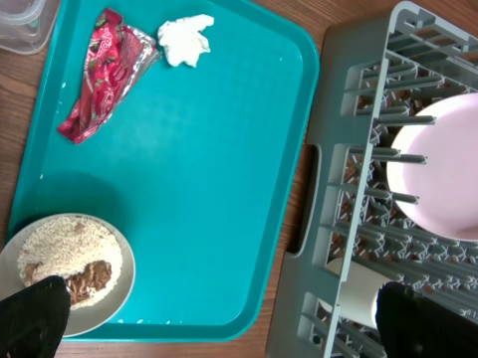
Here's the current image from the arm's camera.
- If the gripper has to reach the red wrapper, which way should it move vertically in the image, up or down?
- up
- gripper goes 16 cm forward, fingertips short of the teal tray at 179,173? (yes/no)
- yes
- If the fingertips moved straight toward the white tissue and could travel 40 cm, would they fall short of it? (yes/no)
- no
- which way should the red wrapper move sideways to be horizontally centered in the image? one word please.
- right
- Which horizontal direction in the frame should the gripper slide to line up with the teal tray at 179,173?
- left
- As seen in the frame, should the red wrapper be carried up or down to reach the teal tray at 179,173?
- down
